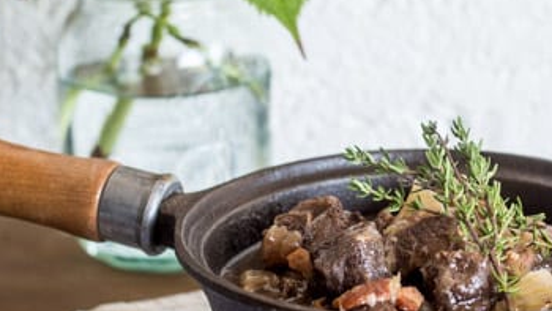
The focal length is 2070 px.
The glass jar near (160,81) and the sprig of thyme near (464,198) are 24.6 cm apart.
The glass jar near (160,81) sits 98.3 cm from the camera.
